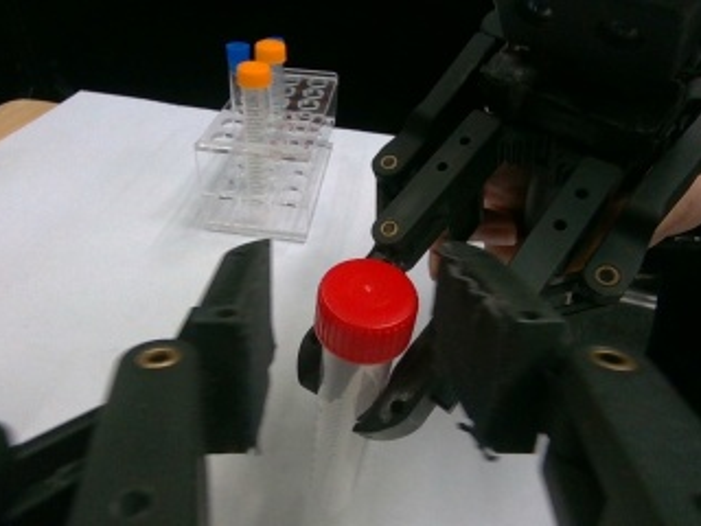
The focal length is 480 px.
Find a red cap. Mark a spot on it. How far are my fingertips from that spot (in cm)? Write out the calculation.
Where the fingertips would meet: at (351, 295), depth ≈ 11.4 cm
Red cap: at (366, 294), depth ≈ 9.9 cm
Forward = object depth - fingertip depth = 9.9 - 11.4 = -1.5 cm
Right of the fingertips ≈ 0.2 cm
Down from the fingertips ≈ -0.1 cm
Straight-line distance = sqrt(forward^2 + right^2 + down^2) = sqrt((-1.5)^2 + 0.2^2 + (-0.1)^2) = 1.5 cm
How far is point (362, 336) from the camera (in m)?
0.094
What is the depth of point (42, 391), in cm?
25.6
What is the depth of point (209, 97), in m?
1.070
